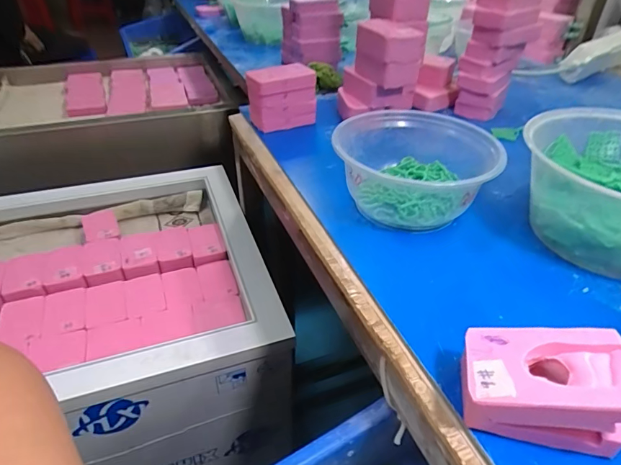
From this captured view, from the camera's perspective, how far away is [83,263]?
0.560m

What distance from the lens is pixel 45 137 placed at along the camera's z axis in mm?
743

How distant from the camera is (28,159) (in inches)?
29.44

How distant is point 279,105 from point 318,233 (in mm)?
204

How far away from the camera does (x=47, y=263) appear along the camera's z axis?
55.0 cm

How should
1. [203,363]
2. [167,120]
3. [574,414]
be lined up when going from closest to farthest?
1. [574,414]
2. [203,363]
3. [167,120]

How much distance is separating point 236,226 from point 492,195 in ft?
1.185

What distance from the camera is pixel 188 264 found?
0.582 m

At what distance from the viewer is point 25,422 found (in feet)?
0.740

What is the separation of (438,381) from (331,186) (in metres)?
0.219

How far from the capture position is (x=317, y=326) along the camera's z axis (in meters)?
1.117

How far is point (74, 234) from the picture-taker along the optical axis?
65.5 cm

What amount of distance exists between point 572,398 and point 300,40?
24.05 inches

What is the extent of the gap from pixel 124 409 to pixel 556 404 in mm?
396

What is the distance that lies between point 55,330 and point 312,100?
1.309ft

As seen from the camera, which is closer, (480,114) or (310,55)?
(480,114)

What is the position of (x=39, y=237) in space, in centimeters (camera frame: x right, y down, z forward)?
(-40.6, 0.8, 64.3)

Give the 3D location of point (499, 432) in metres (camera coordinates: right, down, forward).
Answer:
(0.094, 0.100, 0.214)

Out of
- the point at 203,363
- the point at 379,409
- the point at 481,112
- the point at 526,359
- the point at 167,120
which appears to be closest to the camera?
the point at 526,359

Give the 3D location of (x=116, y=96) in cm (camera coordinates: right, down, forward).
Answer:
(-44.0, -30.8, 97.2)

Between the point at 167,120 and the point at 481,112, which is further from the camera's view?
the point at 167,120

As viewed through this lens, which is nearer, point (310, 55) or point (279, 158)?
point (279, 158)

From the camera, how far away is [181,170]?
28.73 inches
